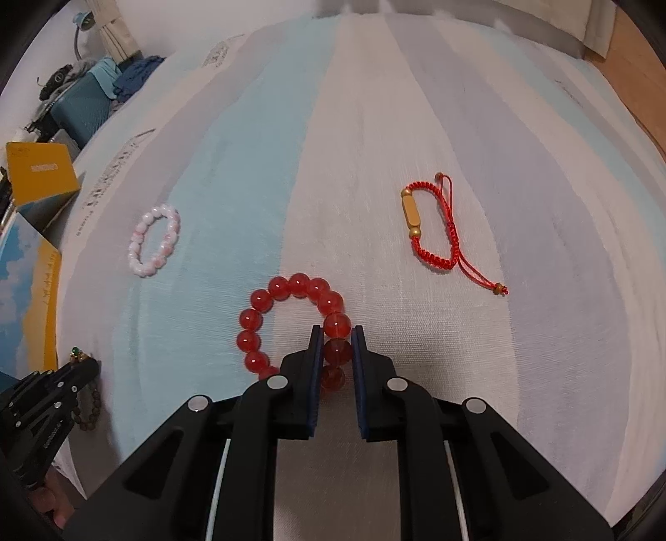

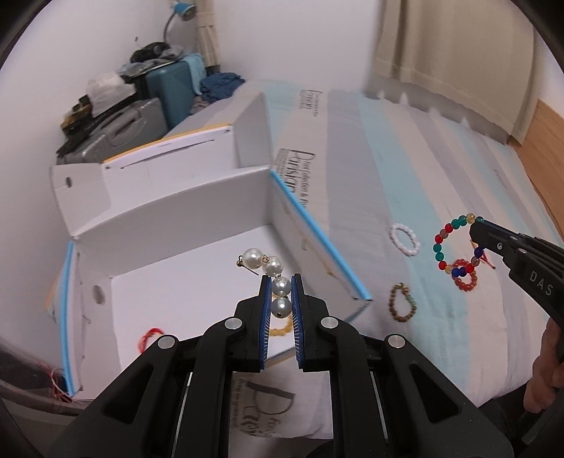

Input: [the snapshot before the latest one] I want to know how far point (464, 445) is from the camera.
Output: It's roughly 5.4 centimeters from the lens.
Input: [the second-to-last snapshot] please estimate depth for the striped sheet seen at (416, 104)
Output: I'd say 26.3 centimeters.
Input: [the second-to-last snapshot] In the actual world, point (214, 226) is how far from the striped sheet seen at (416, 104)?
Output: They're about 27.3 centimeters apart.
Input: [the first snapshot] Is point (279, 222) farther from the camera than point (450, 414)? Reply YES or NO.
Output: YES
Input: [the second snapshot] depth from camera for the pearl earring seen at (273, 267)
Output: Roughly 12.0 centimeters from the viewpoint.
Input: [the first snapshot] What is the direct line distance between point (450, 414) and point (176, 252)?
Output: approx 21.5 centimeters
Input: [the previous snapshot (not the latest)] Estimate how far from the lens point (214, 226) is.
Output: About 19.1 centimeters.
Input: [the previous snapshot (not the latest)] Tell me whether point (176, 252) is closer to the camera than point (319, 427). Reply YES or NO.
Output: NO
